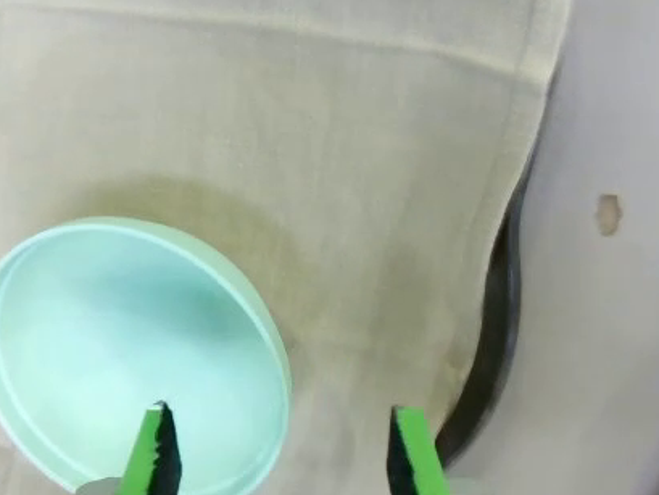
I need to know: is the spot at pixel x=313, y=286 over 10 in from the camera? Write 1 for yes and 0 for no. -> 0
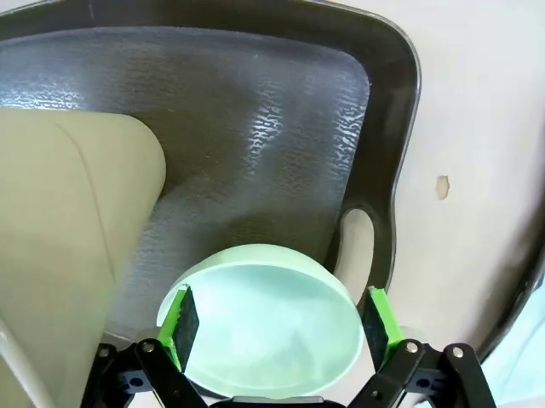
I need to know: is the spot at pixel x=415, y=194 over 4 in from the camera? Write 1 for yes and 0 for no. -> 1
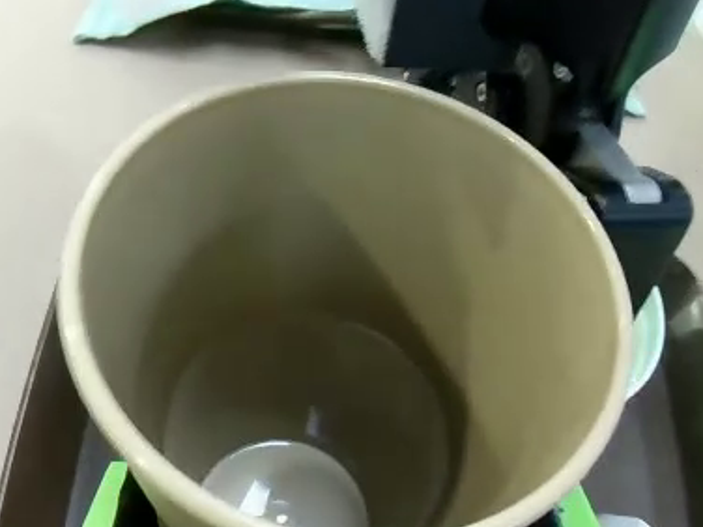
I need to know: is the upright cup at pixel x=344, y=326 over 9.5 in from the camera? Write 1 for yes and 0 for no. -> 0
